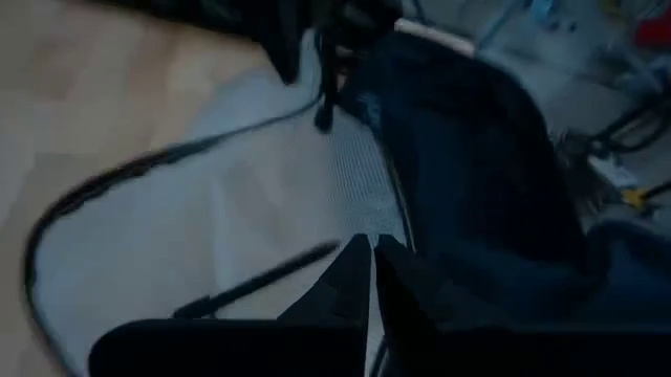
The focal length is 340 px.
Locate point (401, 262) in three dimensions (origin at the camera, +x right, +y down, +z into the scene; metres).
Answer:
(0.015, 0.018, 0.083)

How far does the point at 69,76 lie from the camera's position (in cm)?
35.7

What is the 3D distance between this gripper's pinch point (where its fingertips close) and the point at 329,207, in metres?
0.28

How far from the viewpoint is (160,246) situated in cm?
30.5

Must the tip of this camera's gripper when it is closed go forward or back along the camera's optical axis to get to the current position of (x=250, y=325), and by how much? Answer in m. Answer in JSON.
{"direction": "back", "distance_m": 0.074}

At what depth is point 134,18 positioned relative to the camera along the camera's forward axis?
0.43 metres

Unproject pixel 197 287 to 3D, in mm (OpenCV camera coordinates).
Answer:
(-125, 86, 299)

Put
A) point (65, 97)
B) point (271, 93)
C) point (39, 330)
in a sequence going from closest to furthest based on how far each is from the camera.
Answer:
1. point (39, 330)
2. point (65, 97)
3. point (271, 93)

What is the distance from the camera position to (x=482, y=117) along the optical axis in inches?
20.21

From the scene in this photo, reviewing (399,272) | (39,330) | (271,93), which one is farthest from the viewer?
(271,93)

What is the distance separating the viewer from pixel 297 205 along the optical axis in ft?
1.24

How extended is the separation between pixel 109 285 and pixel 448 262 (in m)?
0.29

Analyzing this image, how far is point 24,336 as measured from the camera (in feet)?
0.79

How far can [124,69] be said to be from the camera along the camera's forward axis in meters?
0.39

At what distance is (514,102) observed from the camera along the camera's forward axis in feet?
1.68

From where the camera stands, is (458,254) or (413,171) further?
(413,171)

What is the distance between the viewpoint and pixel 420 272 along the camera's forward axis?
0.08 m

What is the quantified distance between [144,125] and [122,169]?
5.9 centimetres

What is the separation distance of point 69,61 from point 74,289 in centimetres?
25.5

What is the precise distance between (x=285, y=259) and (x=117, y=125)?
22.3 centimetres

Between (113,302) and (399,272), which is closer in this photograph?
(399,272)

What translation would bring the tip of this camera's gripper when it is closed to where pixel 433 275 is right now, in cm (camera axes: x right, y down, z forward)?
(1.0, 0.0, -3.5)

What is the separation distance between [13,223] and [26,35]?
0.23m

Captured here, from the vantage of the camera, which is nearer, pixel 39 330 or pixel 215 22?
pixel 39 330

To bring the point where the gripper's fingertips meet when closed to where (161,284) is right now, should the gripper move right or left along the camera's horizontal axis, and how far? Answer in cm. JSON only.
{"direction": "left", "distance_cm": 16.3}

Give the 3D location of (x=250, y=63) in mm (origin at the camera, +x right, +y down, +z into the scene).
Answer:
(-122, -174, 464)

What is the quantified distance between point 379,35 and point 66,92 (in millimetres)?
323
